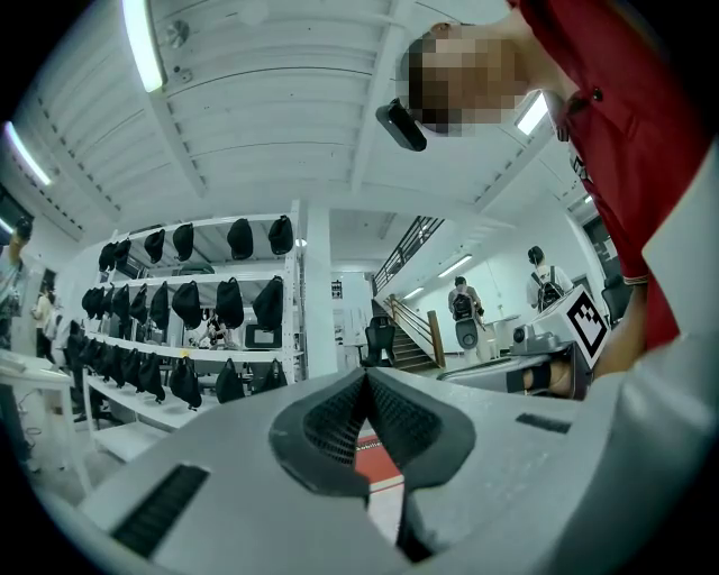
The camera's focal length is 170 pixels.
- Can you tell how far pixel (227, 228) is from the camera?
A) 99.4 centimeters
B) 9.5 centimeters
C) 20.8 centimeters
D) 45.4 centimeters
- A
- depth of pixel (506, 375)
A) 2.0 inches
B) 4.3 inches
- B
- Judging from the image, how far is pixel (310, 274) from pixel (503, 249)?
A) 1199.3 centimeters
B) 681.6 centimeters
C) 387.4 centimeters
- C
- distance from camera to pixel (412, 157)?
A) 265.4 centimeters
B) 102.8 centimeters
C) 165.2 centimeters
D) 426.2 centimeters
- C
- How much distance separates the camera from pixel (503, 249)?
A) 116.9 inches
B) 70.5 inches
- A
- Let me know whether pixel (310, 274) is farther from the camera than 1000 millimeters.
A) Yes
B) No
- A
